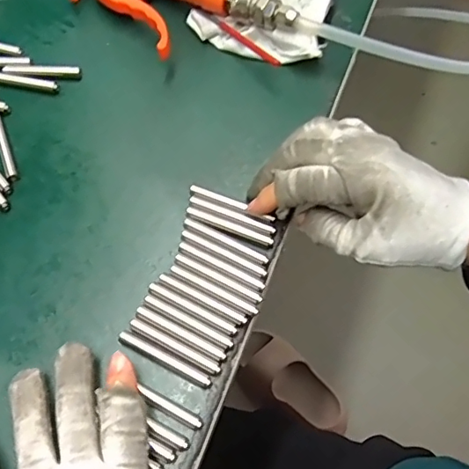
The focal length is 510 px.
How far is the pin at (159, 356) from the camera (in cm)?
28.9
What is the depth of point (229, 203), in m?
0.33
